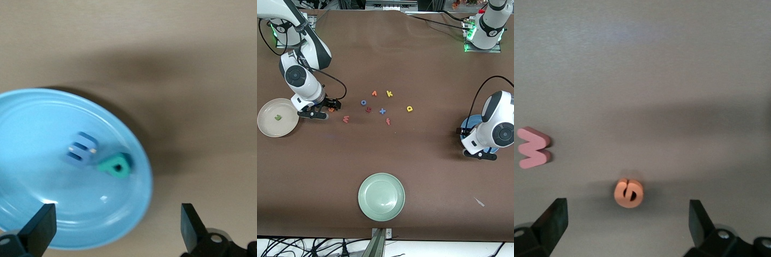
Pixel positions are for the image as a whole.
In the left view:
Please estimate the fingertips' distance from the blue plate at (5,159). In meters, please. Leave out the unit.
0.141
